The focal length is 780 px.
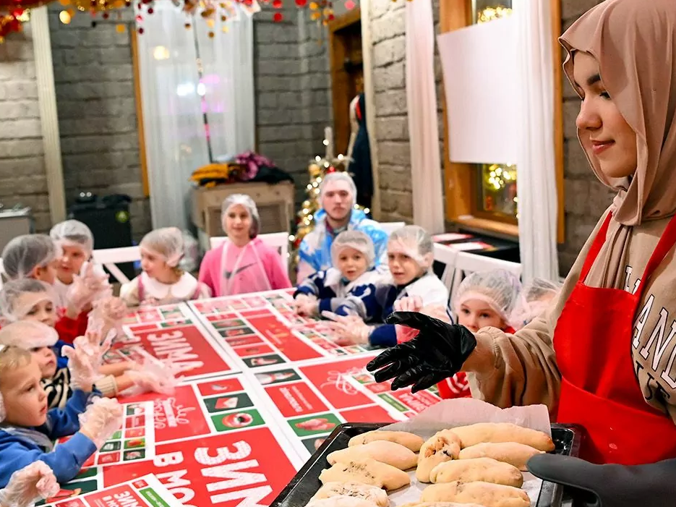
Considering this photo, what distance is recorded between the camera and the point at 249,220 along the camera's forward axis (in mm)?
4466

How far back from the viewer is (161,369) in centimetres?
255

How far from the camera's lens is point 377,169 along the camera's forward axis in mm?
6518

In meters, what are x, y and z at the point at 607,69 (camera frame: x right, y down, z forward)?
(0.37, -0.25, 1.06)

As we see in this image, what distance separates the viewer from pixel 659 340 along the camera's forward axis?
1040 mm

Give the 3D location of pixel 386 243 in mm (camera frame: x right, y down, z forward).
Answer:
(265, -54, 4207)

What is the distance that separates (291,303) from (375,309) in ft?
1.94

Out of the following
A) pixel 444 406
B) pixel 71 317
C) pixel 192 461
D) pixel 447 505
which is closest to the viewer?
pixel 447 505

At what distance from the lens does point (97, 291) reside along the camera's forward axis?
336 cm

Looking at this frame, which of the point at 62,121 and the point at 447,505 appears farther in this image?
the point at 62,121

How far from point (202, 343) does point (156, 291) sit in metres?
1.10

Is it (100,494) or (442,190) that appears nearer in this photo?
(100,494)

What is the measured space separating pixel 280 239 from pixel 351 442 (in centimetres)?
350

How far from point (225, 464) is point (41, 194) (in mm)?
7327

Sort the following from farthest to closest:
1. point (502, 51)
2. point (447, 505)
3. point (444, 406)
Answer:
1. point (502, 51)
2. point (444, 406)
3. point (447, 505)

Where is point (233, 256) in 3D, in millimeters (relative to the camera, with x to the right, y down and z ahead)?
(-601, 17, 4537)

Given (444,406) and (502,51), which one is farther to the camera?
(502,51)

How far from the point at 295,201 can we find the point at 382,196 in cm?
248

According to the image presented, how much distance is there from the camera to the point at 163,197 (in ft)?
28.2

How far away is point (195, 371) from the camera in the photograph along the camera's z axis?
2701mm

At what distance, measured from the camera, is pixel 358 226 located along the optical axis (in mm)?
4432

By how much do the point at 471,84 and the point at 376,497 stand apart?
158 inches

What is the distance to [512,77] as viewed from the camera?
4.41 m
